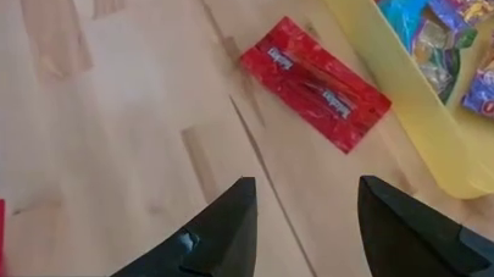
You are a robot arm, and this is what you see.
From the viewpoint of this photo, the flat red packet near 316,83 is 12 inches away.
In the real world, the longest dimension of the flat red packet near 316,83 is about 4 inches.
